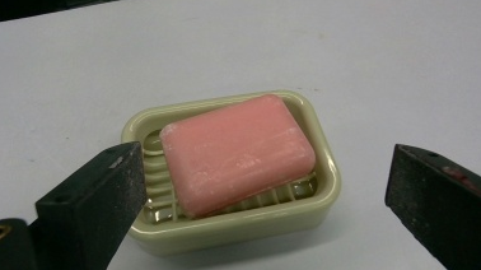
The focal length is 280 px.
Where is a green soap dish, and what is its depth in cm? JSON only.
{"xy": [285, 210], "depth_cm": 14.3}
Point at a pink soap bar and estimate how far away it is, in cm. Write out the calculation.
Location: (238, 150)
Edge pixels: (171, 175), (301, 131)
Size in the image = √((301 - 171)² + (175 - 131)²) = 137 px
Real size ≈ 7.4 cm
Distance from the camera = focal length × real size / size in the image = 280 × 7.4 / 137 = 15.1 cm
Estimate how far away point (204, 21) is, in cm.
27.3
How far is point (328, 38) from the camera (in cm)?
25.9
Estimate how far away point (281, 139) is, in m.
0.149
